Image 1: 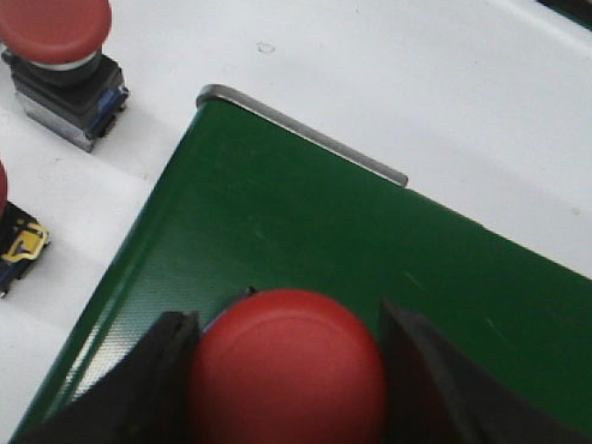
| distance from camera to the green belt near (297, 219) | 7.9 inches |
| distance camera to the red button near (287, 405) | 4.2 inches |
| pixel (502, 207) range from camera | 12.0 inches |
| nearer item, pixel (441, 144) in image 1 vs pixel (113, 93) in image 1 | pixel (113, 93) in image 1 |
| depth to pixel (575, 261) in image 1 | 12.0 inches |
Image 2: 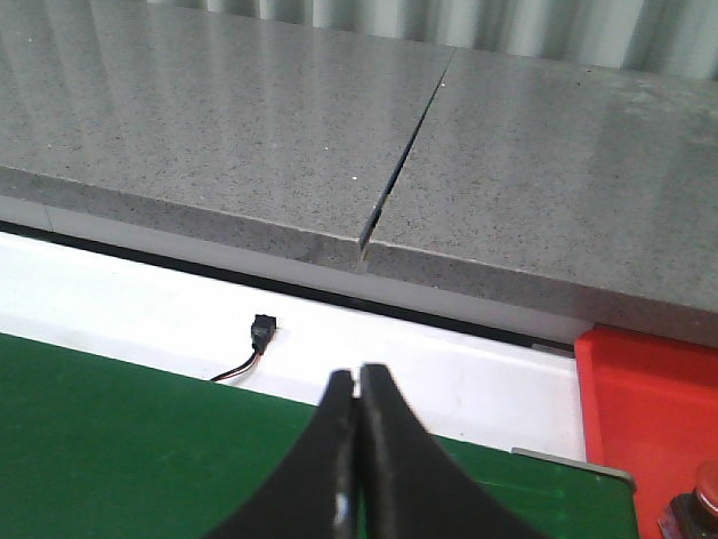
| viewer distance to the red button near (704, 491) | 14.3 inches |
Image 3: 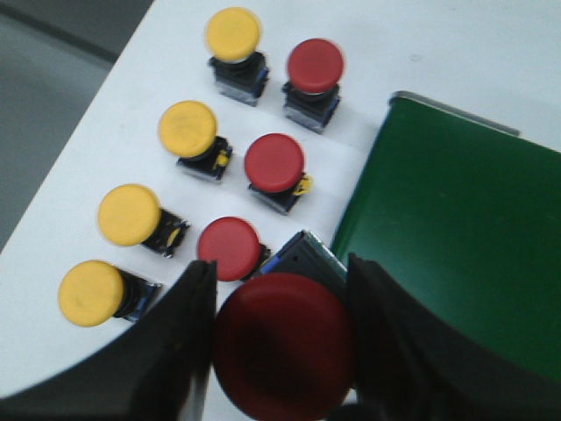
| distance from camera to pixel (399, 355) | 3.2 inches |
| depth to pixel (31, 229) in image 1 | 8.3 inches |
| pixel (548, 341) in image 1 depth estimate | 8.1 inches |
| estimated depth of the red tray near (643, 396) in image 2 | 20.2 inches |
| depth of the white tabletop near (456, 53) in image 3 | 14.3 inches |
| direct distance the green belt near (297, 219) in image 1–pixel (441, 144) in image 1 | 5.4 inches |
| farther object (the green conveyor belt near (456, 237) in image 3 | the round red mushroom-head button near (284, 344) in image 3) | the green conveyor belt |
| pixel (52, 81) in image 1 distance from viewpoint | 8.5 inches |
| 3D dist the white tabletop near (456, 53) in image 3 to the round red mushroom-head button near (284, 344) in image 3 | 13.0 inches |
